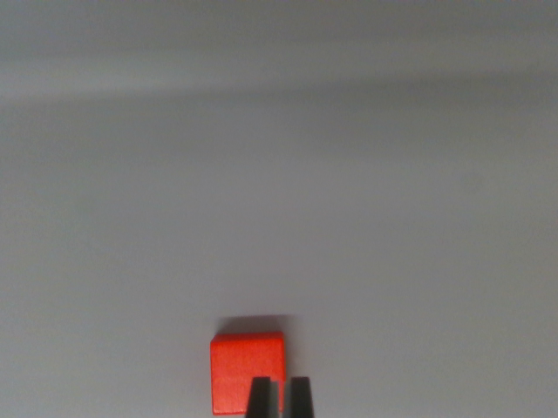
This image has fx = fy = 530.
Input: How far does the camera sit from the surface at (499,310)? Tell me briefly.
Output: Approximately 33.5 cm.
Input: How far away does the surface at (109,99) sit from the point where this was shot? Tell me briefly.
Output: 33.4 cm.
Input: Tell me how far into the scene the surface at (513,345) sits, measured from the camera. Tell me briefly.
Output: Its depth is about 33.5 cm.
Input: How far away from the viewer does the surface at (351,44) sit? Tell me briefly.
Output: I'd say 33.3 cm.
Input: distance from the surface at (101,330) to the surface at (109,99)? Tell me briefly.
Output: I get 14.4 cm.
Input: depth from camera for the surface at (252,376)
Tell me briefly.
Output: 31.5 cm, roughly.
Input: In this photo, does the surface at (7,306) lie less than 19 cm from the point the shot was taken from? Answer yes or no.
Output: no
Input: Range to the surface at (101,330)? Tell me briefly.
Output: Roughly 33.5 cm.
